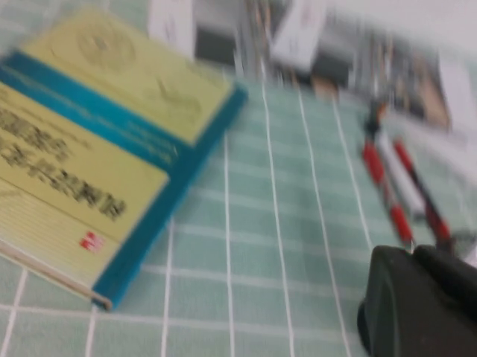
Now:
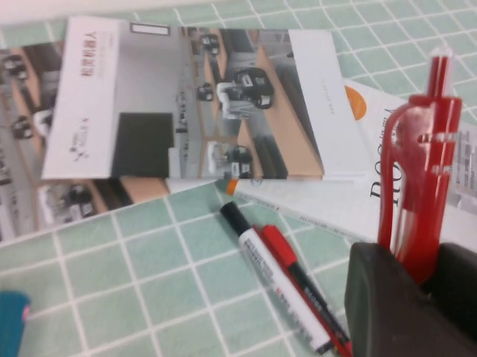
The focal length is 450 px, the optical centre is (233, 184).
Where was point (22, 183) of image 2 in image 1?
[261, 36]
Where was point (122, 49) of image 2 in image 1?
out of view
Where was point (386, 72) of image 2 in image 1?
out of view
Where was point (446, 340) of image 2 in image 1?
on the gripper
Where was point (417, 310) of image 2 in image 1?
on the gripper
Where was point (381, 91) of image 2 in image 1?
out of view
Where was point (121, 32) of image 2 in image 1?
out of view
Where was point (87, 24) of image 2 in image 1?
out of view
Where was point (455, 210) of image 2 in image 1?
out of view
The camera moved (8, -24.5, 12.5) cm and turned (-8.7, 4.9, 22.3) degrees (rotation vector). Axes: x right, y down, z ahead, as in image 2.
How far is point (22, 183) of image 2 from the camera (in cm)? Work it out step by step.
In image 1: (261, 36)
Lens distortion: small
With the camera's turn undone = (261, 36) rotated by (8.7, -4.9, -22.3) degrees = (148, -35)
Disparity in y = -35 - 183 = -218 px
Pixels from centre = -35 - 184 = -219 px
Depth = (focal length × move down - pixels from centre × move ahead) / disparity = (450 × (-24.5) - (-219) × 12.5) / (-218) = (-11025 - (-2737.5)) / (-218) = -8287.5 / (-218) = 38.0 cm
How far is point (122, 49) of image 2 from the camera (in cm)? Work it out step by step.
In image 1: out of view, so can't triangulate
Estimated depth ≈ 48.8 cm
